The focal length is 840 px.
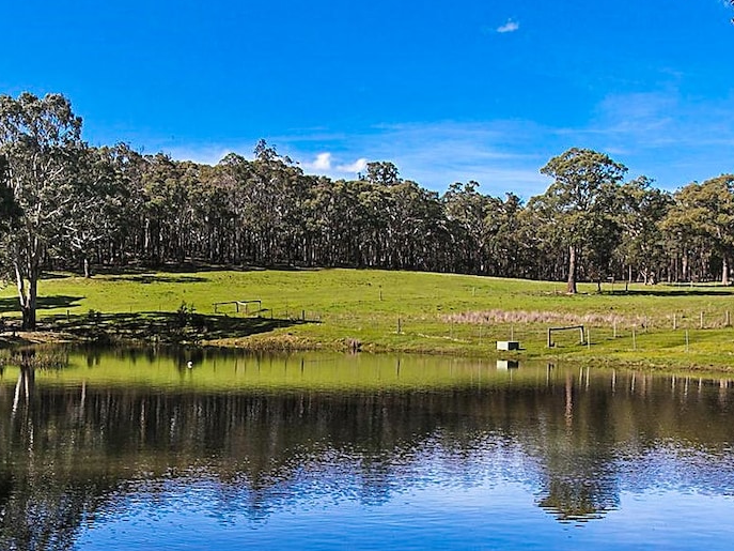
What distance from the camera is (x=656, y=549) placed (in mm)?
16751

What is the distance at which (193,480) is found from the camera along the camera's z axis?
2050cm

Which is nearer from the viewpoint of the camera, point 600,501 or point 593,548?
point 593,548

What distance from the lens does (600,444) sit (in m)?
27.7

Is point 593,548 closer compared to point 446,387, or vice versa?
point 593,548

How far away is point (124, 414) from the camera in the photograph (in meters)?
31.0

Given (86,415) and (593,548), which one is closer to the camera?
(593,548)

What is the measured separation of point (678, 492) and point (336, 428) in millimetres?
11800

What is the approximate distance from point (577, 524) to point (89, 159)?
62.2 metres

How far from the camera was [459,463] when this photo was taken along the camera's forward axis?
2419 centimetres

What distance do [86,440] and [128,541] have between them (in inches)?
431

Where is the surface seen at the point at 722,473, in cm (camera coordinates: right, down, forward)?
(951, 536, 2389)

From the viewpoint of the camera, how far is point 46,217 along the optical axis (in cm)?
6736

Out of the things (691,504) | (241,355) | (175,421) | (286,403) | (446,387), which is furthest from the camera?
(241,355)

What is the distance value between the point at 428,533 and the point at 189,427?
1373 cm

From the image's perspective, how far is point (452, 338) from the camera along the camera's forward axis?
65.4 meters

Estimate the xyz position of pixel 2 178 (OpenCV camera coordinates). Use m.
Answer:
(-27.51, -7.39, 60.65)

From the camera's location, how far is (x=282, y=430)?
2878 cm

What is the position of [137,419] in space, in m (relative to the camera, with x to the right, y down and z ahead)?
(-8.43, 5.31, 29.87)

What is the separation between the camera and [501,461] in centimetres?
2468

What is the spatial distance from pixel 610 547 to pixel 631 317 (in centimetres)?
5452

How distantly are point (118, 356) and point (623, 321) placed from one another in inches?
1520

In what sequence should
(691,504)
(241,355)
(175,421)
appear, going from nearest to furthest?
(691,504), (175,421), (241,355)
